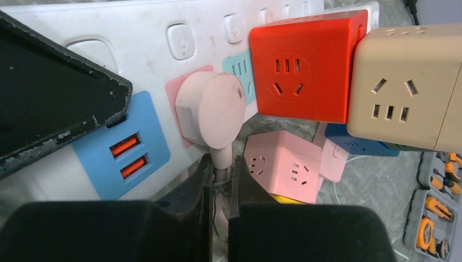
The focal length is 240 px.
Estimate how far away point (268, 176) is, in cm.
20.8
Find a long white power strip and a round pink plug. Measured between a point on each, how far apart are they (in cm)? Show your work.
Long white power strip: pixel (141, 33), depth ≈ 9.0 cm
Round pink plug: pixel (214, 112), depth ≈ 10.6 cm
Gap in the image plane ≈ 3.9 cm
Depth gap = 10.6 − 9.0 = 1.6 cm
Straight-line distance = √(gap in the image plane² + depth gap²) = √(3.9² + 1.6²) = 4.2 cm
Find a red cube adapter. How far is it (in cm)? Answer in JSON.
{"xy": [305, 65], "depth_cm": 13.3}
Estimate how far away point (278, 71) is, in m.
0.144
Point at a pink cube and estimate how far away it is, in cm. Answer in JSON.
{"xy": [284, 158], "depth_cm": 21.3}
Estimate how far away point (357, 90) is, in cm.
12.6
